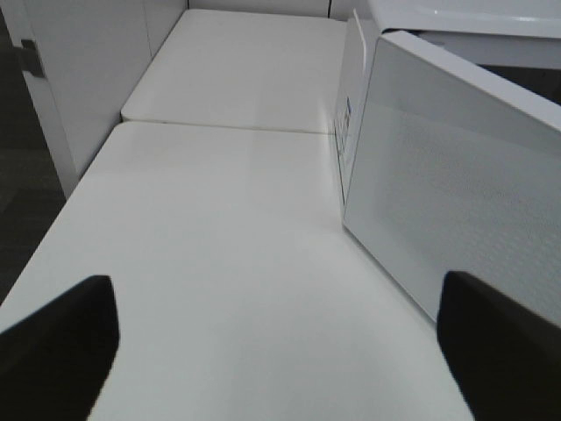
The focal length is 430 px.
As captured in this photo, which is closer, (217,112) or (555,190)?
(555,190)

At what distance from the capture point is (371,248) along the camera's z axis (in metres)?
0.541

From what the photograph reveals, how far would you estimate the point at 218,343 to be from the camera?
0.444 m

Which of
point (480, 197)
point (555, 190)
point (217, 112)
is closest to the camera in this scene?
point (555, 190)

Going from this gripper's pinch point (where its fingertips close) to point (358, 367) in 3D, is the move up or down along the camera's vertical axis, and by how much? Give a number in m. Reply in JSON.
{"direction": "down", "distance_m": 0.142}

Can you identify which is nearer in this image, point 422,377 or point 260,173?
point 422,377

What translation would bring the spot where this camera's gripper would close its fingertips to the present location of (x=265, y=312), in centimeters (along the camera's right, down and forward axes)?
(-1.5, 10.1, 35.5)

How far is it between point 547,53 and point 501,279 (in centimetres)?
25.1

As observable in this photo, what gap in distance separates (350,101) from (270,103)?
0.968 ft

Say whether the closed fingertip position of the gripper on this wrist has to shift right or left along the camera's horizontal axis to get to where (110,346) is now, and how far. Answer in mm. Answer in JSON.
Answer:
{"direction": "left", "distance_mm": 44}

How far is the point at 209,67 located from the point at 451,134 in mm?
686

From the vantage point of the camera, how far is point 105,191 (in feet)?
2.060

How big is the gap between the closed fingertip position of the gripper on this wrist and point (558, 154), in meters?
0.266

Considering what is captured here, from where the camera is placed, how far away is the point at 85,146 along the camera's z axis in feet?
2.256

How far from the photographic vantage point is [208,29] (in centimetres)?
112.3

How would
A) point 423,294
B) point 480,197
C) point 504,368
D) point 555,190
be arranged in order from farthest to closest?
point 423,294
point 480,197
point 555,190
point 504,368

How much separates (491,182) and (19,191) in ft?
6.942

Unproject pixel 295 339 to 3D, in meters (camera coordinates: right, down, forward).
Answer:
(0.018, 0.154, 0.451)

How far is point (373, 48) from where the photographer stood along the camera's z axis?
434 millimetres

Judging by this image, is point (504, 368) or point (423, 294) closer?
point (504, 368)

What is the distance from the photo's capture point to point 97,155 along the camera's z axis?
69.9cm

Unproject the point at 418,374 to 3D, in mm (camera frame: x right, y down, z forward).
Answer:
(137, 180, 427)

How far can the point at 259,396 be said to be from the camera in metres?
0.403

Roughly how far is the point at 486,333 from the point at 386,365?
36.8 centimetres

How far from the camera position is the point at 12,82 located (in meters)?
2.506

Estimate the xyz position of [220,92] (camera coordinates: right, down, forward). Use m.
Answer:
(-0.117, -0.198, 0.867)

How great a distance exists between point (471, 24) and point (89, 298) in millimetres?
470
